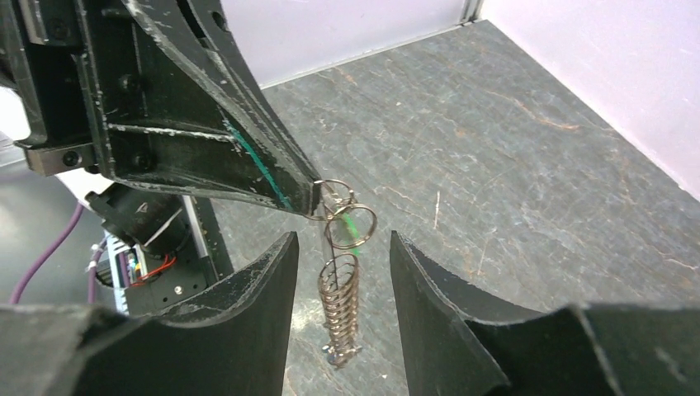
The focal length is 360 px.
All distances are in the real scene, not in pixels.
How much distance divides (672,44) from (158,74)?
71.8 centimetres

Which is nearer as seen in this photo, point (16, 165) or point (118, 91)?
point (118, 91)

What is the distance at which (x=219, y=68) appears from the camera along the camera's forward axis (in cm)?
12.5

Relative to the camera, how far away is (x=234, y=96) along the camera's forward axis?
123 millimetres

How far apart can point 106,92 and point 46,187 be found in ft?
1.92

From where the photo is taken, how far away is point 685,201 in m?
0.57

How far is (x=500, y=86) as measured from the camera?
27.55 inches

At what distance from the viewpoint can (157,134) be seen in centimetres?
14.1

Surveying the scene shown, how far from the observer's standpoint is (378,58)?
29.09 inches

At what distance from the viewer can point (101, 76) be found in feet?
0.41

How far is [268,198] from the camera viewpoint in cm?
13.2

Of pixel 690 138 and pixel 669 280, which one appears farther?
pixel 690 138

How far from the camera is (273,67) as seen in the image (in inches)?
28.89

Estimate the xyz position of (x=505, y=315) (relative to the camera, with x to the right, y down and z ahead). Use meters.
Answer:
(0.030, 0.022, 0.067)

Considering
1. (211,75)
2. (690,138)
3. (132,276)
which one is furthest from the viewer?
(690,138)

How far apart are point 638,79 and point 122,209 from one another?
0.79 metres

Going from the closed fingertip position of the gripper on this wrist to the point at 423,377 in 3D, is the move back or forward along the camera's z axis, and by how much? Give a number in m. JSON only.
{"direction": "back", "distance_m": 0.063}

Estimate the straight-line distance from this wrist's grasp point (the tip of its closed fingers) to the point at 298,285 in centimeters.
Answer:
36.0

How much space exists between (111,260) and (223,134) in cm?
48.5

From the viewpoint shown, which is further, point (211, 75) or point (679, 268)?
point (679, 268)

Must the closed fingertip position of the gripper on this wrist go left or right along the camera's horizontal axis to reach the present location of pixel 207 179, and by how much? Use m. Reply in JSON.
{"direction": "left", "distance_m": 0.053}

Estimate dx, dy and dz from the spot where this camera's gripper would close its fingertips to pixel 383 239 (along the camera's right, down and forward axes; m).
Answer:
(0.053, 0.043, 0.375)

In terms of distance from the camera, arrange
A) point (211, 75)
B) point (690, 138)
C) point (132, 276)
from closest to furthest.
point (211, 75)
point (132, 276)
point (690, 138)

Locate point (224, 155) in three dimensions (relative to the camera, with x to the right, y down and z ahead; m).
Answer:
(-0.046, -0.016, 0.133)

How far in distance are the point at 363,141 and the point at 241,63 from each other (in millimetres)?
493

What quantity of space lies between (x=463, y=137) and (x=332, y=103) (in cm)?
24.8

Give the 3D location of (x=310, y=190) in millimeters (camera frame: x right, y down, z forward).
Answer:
(-14, -3, 128)
